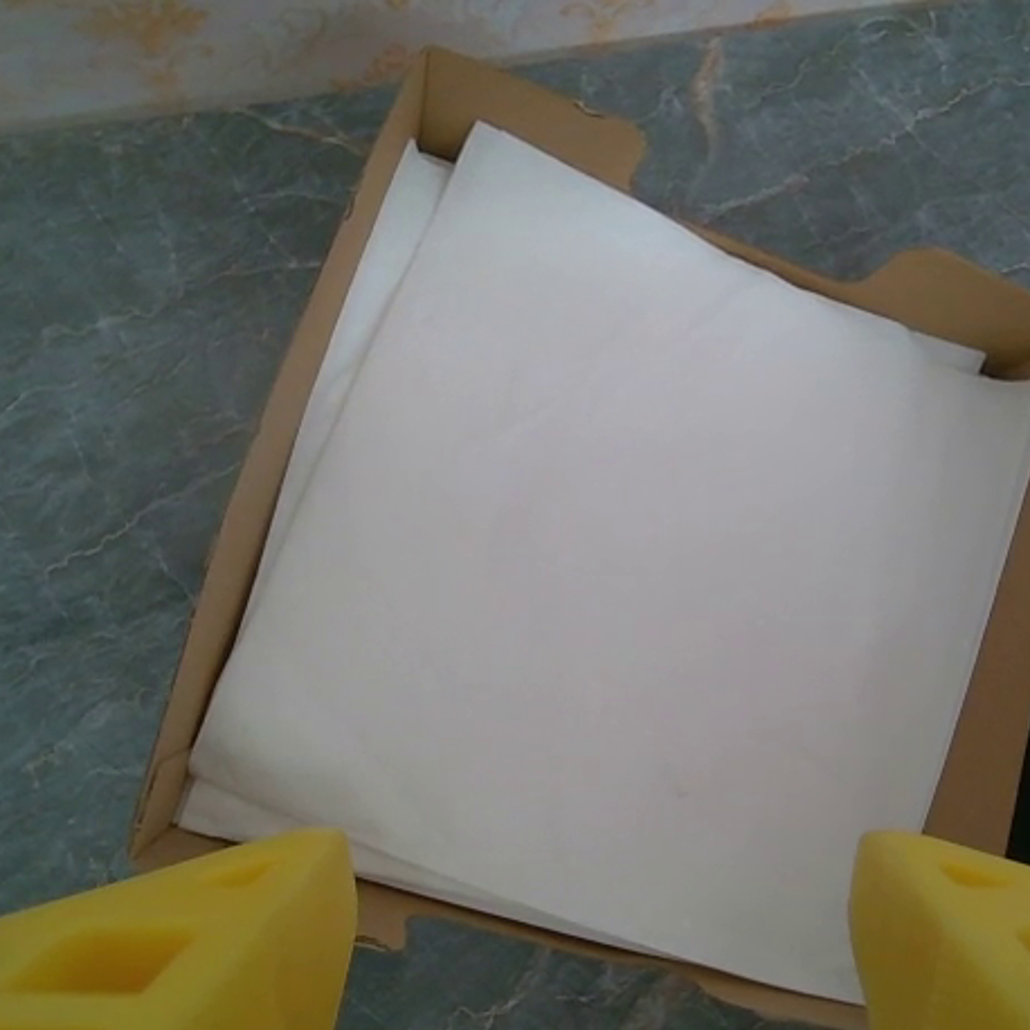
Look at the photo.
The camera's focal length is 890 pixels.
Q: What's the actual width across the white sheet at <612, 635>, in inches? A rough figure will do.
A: 8
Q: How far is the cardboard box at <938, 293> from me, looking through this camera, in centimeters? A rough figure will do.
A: 27
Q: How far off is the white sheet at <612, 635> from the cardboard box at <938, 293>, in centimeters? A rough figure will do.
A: 14
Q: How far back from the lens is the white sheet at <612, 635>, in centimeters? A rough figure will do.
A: 25
